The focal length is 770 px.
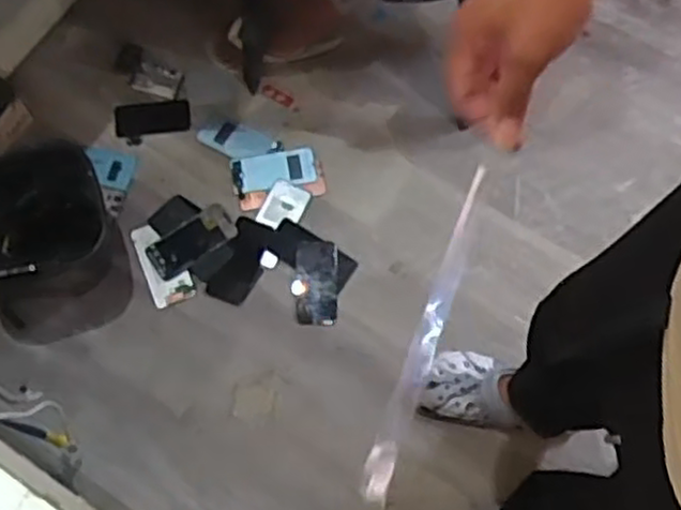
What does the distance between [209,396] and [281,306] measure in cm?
19.1

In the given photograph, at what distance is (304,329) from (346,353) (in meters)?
0.080

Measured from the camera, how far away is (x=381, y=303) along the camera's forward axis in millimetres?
1324

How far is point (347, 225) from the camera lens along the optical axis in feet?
4.442

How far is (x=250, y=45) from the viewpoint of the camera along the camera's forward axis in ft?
4.820

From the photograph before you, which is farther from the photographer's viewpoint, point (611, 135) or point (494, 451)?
point (611, 135)

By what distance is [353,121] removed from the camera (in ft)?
4.687

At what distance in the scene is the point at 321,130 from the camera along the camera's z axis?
4.656 feet

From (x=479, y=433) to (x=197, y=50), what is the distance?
883 mm

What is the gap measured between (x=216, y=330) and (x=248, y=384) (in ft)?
0.355

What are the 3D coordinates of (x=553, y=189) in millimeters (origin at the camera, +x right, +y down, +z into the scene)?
(367, -114, 1342)

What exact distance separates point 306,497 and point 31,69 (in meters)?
0.938

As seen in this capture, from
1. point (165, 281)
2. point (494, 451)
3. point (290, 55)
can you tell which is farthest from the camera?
point (290, 55)

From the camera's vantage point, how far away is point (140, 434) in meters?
1.242

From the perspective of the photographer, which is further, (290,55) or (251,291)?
(290,55)

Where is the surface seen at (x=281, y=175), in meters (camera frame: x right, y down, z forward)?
(-0.108, -0.145, 1.393)

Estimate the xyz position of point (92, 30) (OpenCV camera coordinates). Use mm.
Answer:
(-486, -440, 1494)

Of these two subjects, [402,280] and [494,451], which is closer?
[494,451]

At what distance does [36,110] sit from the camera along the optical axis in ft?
4.766

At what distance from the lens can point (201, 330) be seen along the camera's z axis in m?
1.296

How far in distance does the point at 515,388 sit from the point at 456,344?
0.170 m

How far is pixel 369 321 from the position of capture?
4.304 ft

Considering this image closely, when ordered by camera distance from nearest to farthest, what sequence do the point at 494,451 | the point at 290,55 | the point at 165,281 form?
the point at 494,451 < the point at 165,281 < the point at 290,55
